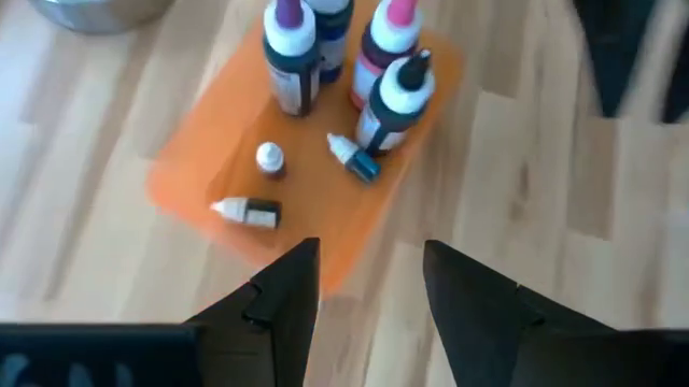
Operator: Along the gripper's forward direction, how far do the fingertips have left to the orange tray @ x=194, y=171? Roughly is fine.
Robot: Along the tool axis, the orange tray @ x=194, y=171 sits beyond the tool tip by 17 cm.
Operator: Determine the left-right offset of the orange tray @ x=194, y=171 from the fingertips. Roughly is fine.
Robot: The lateral offset of the orange tray @ x=194, y=171 from the gripper fingertips is 13 cm to the left.
